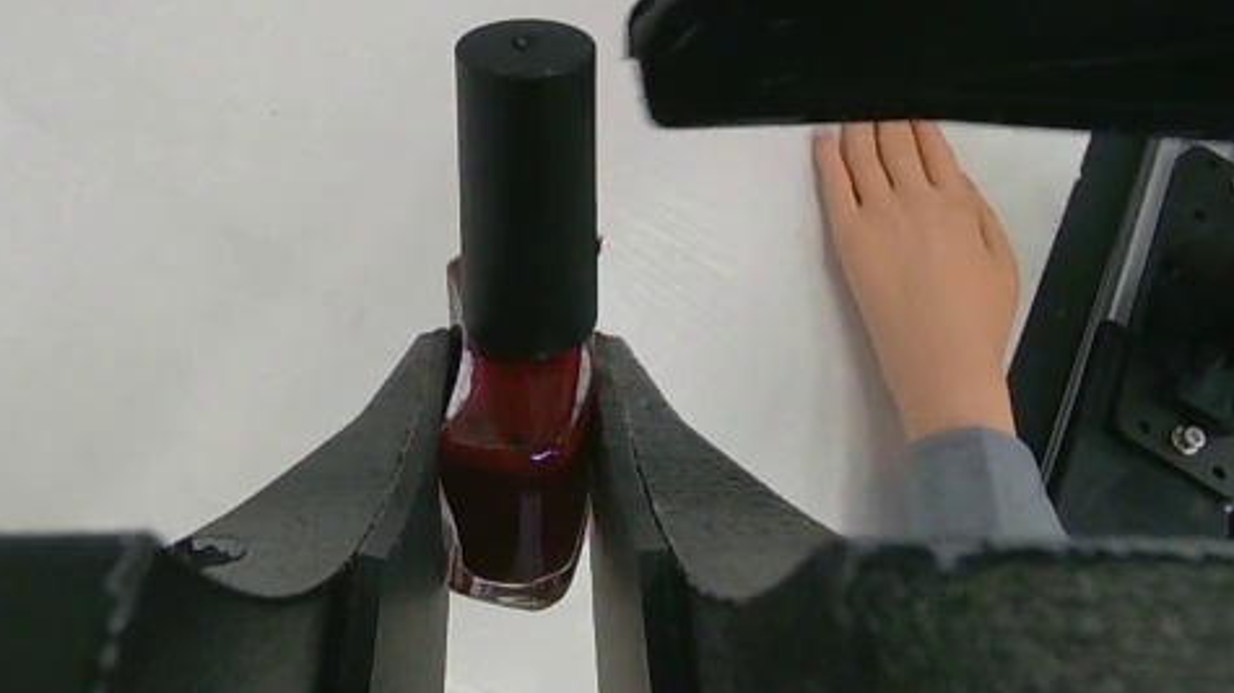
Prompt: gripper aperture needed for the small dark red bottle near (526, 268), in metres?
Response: Looks like 0.016 metres.

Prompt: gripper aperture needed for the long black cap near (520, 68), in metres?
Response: Looks like 0.013 metres.

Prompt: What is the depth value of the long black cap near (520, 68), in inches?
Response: 3.7 inches or so.

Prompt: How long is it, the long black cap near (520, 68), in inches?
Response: Around 1.4 inches long.

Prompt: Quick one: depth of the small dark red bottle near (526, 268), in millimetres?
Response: It's roughly 104 millimetres from the lens.

